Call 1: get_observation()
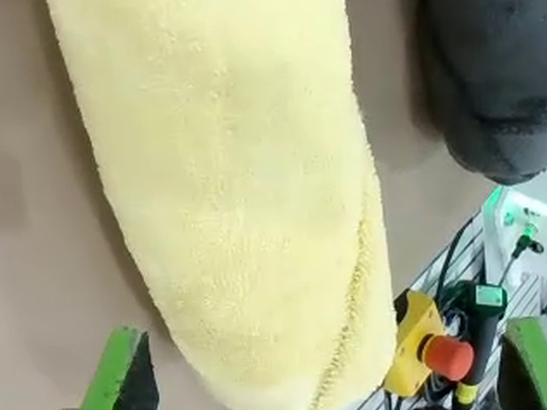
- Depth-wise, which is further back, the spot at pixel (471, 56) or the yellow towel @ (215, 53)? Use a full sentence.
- Seen from the camera, of the spot at pixel (471, 56) and the yellow towel @ (215, 53) the further one is the spot at pixel (471, 56).
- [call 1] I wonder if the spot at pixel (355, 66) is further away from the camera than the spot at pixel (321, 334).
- yes
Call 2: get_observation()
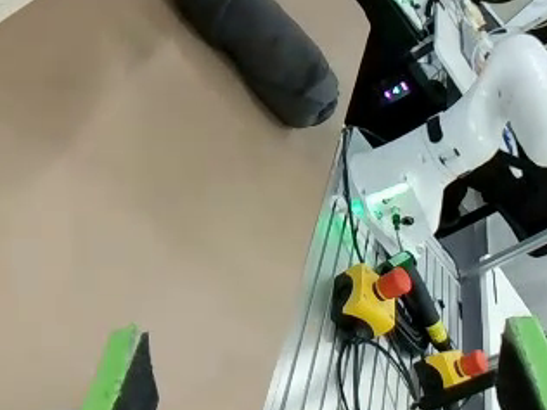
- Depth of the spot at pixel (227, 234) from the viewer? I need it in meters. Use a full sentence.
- Measured from the camera, the spot at pixel (227, 234) is 0.506m away.
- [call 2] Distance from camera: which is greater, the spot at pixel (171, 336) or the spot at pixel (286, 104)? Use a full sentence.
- In terms of distance to the camera, between the spot at pixel (171, 336) and the spot at pixel (286, 104) the larger belongs to the spot at pixel (286, 104).
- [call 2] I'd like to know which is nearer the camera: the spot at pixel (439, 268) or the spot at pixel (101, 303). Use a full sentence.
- From the camera's viewpoint, the closer of the spot at pixel (439, 268) and the spot at pixel (101, 303) is the spot at pixel (101, 303).
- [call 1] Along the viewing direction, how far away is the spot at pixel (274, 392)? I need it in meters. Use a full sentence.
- Measured from the camera, the spot at pixel (274, 392) is 0.195m away.
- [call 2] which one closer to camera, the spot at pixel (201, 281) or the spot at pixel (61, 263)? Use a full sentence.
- Of the spot at pixel (201, 281) and the spot at pixel (61, 263), the shallower in depth is the spot at pixel (61, 263).
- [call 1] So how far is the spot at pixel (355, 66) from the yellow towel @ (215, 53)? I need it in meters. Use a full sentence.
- Going straight from the spot at pixel (355, 66) to the yellow towel @ (215, 53) covers 0.143m.
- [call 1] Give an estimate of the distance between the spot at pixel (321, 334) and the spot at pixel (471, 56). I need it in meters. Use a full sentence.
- The straight-line distance between the spot at pixel (321, 334) and the spot at pixel (471, 56) is 0.148m.
